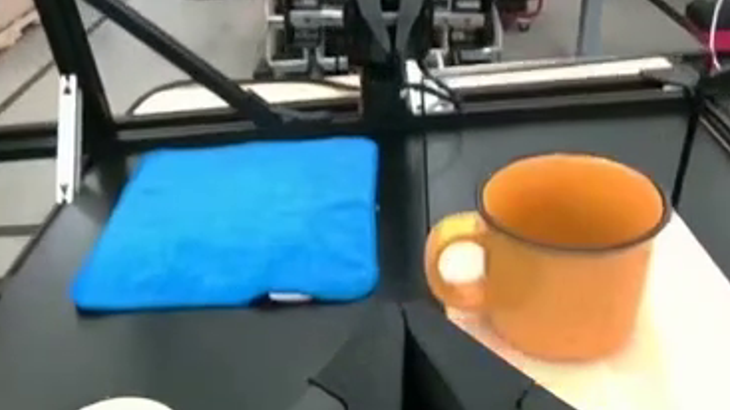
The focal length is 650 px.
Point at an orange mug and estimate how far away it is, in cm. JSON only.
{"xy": [567, 221], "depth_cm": 43.1}
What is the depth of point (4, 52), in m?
3.83
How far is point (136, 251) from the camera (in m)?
0.61
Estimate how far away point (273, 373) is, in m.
0.47
